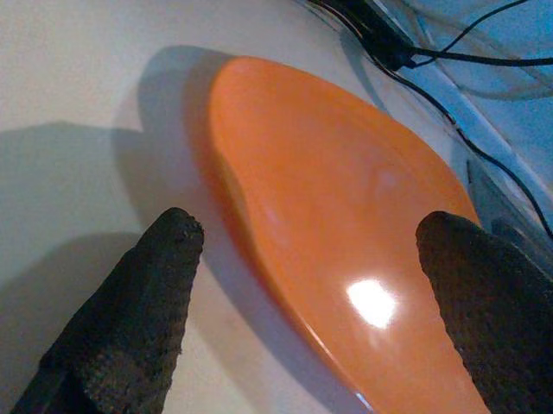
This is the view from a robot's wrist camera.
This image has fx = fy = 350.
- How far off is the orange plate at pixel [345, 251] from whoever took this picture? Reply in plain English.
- Roughly 16.2cm from the viewpoint.
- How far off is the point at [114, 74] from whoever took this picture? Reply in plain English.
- Roughly 14.2cm from the viewpoint.
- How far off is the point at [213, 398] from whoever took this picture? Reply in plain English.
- Roughly 9.9cm from the viewpoint.
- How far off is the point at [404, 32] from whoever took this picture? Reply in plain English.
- Roughly 44.3cm from the viewpoint.
